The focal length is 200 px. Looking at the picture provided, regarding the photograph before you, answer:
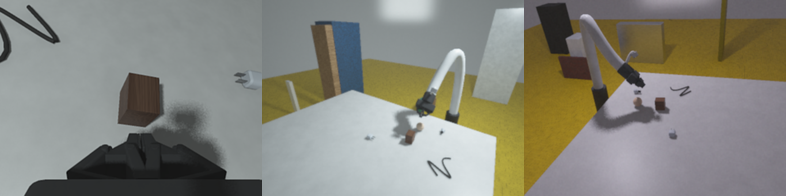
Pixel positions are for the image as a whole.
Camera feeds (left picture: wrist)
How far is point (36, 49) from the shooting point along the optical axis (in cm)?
28.1

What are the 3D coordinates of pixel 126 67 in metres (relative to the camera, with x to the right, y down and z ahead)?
(-0.008, -0.047, 0.309)

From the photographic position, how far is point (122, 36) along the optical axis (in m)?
0.33

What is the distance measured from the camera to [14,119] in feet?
0.77

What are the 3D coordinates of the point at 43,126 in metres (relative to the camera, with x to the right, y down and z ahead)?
(-0.106, 0.034, 0.240)

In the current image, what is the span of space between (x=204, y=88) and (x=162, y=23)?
14.1 cm

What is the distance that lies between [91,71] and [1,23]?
0.488 ft

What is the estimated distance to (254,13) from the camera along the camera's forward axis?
45.7cm

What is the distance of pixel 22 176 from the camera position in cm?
21.2

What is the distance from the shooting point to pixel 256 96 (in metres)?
0.35

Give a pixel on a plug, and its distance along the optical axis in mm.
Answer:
(251, 79), 337 mm

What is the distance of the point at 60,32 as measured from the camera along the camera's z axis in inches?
12.00

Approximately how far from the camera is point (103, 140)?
0.25m

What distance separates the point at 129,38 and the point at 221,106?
181mm

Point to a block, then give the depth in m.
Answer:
(139, 101), 0.228 m
